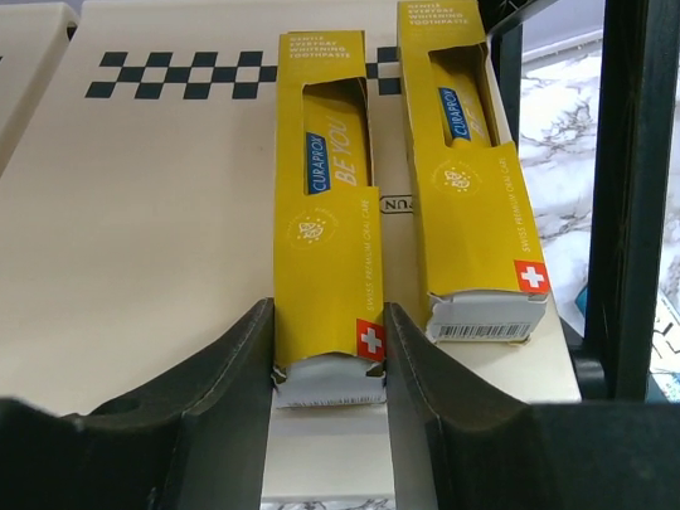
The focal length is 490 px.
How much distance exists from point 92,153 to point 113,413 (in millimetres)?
185

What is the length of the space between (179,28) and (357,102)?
13.9 centimetres

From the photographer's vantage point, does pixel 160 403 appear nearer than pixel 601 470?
No

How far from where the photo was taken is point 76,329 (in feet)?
0.575

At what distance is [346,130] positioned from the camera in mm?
188

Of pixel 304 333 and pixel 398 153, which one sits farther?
pixel 398 153

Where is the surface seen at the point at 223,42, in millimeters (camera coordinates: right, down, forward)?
(-63, -116, 268)

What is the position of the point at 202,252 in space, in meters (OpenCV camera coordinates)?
(-0.053, -0.001, 0.192)

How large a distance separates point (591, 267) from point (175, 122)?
192 mm

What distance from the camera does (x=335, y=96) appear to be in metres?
0.198

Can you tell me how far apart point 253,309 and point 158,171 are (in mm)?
109

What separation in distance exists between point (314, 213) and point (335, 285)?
0.027m

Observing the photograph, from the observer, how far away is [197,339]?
17.1cm

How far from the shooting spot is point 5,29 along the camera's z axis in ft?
0.924

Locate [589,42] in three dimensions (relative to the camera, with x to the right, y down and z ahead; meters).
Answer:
(0.318, -0.271, 0.610)

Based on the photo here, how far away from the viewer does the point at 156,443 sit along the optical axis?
0.059 m

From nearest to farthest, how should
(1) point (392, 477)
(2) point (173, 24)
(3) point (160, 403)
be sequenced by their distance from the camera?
(3) point (160, 403) → (2) point (173, 24) → (1) point (392, 477)

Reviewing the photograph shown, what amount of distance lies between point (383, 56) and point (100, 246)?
164 millimetres

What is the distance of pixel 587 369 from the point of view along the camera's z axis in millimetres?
163

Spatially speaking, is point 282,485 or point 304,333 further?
point 282,485

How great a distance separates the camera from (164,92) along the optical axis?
24.9 cm

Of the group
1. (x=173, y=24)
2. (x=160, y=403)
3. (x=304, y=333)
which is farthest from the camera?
(x=173, y=24)

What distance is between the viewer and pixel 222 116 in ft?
0.781
